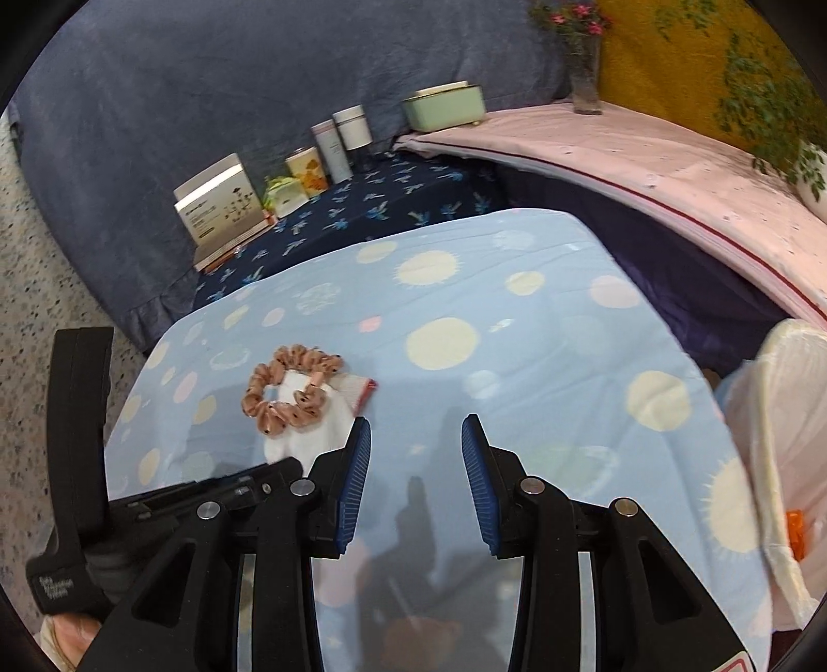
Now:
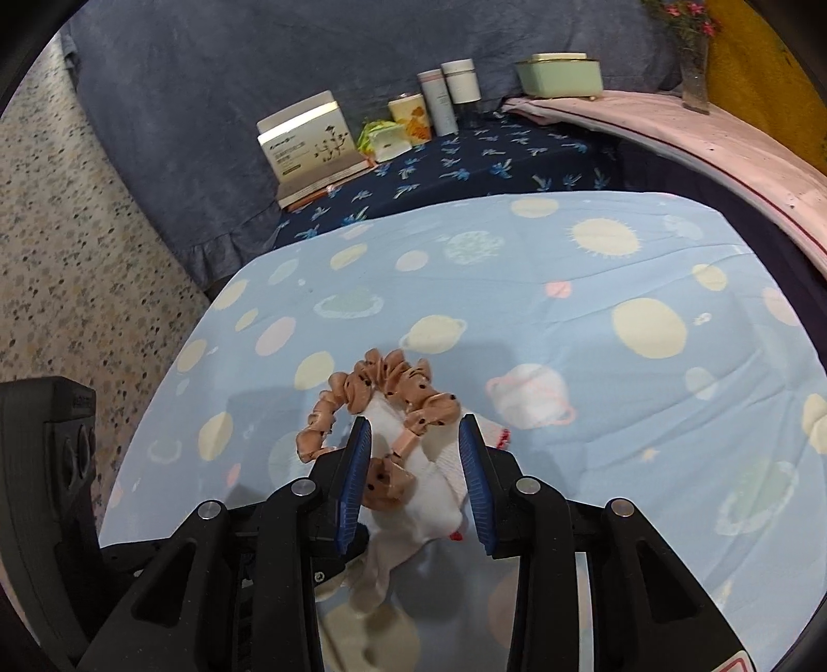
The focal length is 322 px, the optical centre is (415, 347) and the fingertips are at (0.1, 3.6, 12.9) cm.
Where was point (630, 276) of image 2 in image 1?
[438, 299]
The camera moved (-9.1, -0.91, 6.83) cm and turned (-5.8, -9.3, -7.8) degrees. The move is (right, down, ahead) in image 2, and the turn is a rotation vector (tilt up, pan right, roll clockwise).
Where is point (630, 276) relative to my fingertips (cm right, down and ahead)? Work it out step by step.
In image 1: (438, 299)
Lens distortion: too large to triangulate
Estimated depth ≈ 19.5 cm
Right of the camera ≈ 15.9 cm
Down from the camera ≈ -5.3 cm
Offset = (right, down, depth) − fingertips = (15.9, -5.3, 19.5) − (0.1, 3.6, 12.9) = (15.8, -8.9, 6.6) cm
Between the fingers? no
